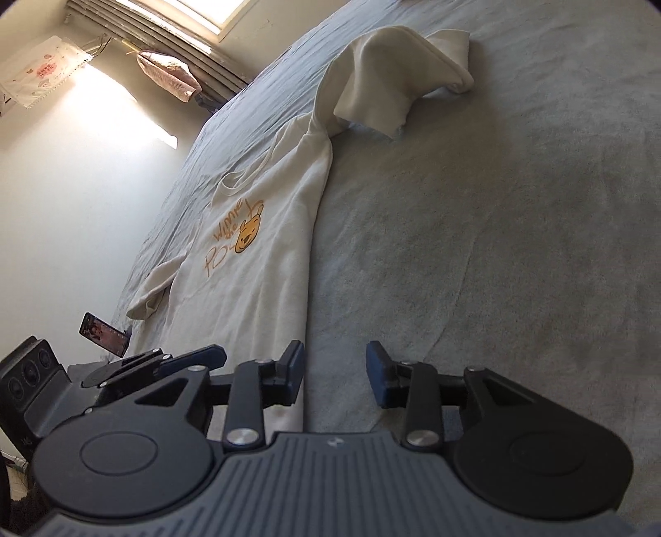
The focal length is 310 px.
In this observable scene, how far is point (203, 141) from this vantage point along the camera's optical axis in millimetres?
1459

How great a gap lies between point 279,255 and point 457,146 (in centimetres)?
19.8

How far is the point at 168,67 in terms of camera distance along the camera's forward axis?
1852 millimetres

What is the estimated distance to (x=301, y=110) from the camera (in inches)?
20.69

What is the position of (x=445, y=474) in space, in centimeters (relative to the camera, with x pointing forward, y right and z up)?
(4.3, 2.0, -3.5)

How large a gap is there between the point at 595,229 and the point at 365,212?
0.592ft

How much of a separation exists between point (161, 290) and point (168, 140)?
220.0 centimetres

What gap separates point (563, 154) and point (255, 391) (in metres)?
0.211

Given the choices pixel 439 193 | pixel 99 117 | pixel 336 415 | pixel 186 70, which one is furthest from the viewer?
pixel 186 70

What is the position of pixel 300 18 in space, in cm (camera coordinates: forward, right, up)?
(179.6, -26.0, 202.3)

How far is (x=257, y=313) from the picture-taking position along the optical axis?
0.958ft

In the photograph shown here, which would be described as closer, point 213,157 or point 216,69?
point 213,157

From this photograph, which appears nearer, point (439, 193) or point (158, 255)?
point (439, 193)

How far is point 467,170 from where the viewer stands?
0.197 meters

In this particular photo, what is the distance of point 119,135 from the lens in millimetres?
1771

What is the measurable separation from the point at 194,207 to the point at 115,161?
1.665 meters

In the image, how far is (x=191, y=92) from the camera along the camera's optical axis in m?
2.009

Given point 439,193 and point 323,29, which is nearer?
point 439,193

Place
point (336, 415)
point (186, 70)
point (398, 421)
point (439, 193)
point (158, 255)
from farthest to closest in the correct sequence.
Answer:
point (186, 70)
point (158, 255)
point (439, 193)
point (336, 415)
point (398, 421)

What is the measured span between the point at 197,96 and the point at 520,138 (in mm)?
2828

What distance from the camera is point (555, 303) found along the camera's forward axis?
123mm

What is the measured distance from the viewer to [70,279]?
1.333 metres

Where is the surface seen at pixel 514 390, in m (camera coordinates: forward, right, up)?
(0.069, 0.049, -0.031)
